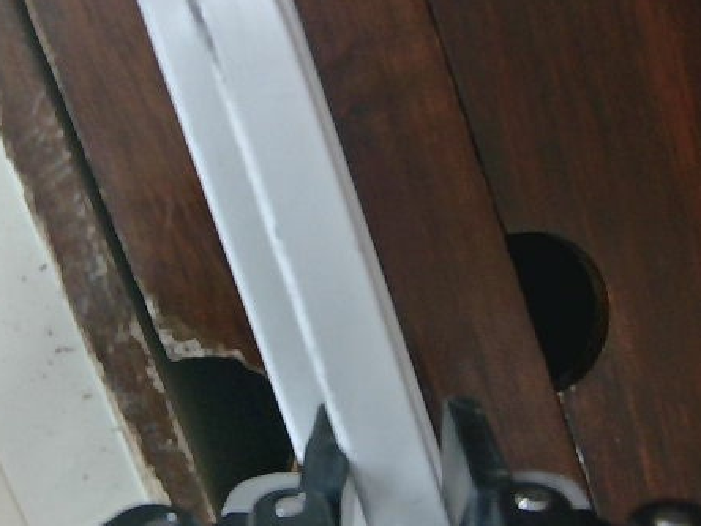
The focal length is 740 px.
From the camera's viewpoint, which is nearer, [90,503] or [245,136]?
[245,136]

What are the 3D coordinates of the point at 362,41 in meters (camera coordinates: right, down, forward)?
(0.003, -0.047, 0.157)

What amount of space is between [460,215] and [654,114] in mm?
50

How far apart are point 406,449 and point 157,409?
0.06 m

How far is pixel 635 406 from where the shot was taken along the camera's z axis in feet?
0.58

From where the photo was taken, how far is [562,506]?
0.11 meters

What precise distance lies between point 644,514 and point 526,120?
0.09 meters

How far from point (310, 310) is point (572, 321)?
0.07 meters

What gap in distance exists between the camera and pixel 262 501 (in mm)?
110

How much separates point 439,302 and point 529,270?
22 mm

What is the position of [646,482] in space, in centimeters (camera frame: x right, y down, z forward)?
(7.1, 5.2, 17.8)

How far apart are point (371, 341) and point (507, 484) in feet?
0.11

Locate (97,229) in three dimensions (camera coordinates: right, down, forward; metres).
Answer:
(-0.053, -0.007, 0.153)

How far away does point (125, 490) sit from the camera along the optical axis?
16.6 cm

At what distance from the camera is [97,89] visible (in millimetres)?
151

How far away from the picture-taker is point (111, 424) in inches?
6.42

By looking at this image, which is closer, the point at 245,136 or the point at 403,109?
the point at 245,136

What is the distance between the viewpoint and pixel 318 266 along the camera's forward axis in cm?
13.0

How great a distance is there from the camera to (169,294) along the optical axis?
157mm

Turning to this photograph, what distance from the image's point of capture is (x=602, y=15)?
16.3 centimetres
